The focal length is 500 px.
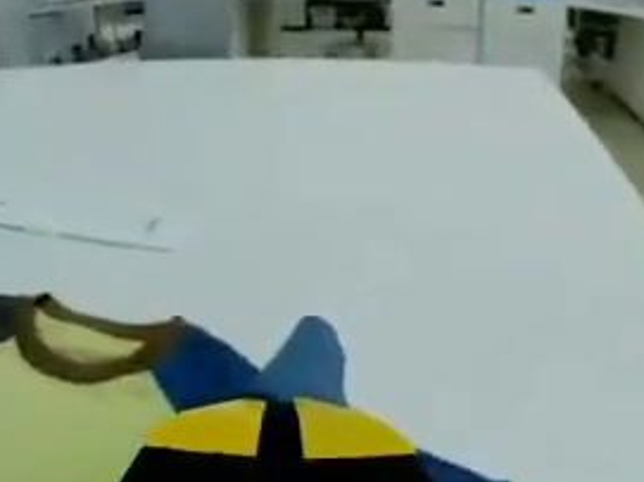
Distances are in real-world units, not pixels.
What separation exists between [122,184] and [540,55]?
201.3 centimetres

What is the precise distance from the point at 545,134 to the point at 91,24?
9.608 feet

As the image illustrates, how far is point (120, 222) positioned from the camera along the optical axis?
1.487ft

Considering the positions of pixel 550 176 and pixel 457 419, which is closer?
pixel 457 419

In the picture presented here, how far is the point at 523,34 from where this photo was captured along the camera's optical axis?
1.927 m

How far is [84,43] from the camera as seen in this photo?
2.651 m

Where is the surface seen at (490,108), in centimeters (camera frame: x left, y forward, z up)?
(-24.9, 68.7, 18.5)

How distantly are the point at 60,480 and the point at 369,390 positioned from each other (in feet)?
0.608

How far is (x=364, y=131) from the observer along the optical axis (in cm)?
62.1

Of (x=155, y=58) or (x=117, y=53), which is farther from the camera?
(x=117, y=53)

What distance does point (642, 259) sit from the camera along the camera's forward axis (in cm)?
38.4

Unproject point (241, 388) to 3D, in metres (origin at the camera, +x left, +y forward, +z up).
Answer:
(0.047, 0.293, -0.090)

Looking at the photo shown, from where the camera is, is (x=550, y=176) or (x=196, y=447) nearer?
(x=196, y=447)

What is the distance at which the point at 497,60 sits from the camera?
2009 mm

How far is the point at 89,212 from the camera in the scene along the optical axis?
0.466 metres

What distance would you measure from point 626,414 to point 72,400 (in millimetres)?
340

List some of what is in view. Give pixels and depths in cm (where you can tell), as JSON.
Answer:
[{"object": "blue sleeve", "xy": [302, 364]}, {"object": "brown collar", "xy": [89, 333], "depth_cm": 32.2}]

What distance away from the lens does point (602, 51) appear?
3.006 metres
